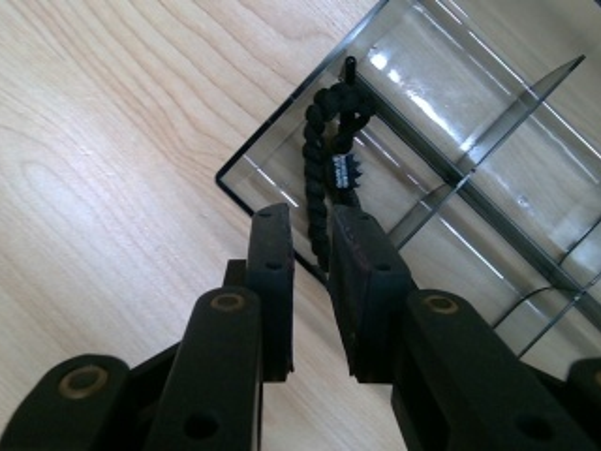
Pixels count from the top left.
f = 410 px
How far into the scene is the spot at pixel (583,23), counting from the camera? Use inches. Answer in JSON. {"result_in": 6.8}
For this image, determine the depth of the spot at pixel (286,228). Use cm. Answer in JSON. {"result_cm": 9.3}
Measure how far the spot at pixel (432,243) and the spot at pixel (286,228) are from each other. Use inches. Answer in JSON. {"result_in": 3.9}
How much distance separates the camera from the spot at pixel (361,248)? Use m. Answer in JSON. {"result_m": 0.085}
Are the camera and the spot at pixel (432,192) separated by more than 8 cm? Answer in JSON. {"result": true}
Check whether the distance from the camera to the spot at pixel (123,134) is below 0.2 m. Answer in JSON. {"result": true}
